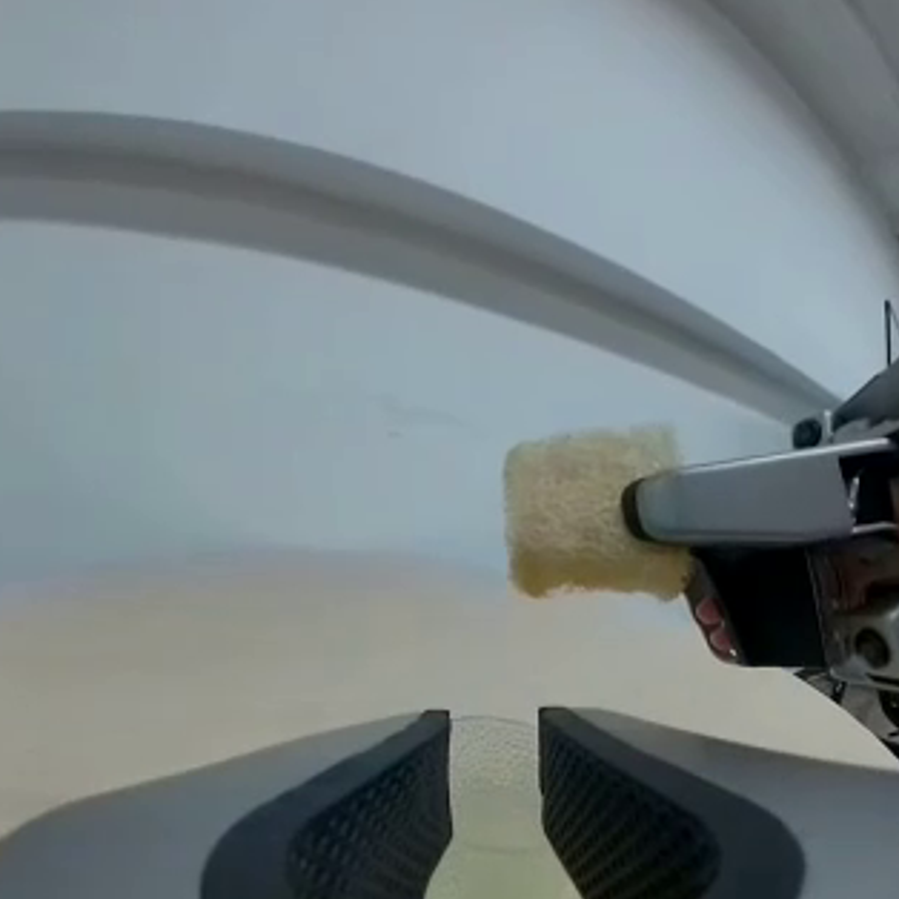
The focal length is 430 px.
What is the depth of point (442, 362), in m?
0.849
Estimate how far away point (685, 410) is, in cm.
120.3
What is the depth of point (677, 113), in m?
0.952
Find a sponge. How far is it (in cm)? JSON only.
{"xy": [594, 513], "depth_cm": 15.7}
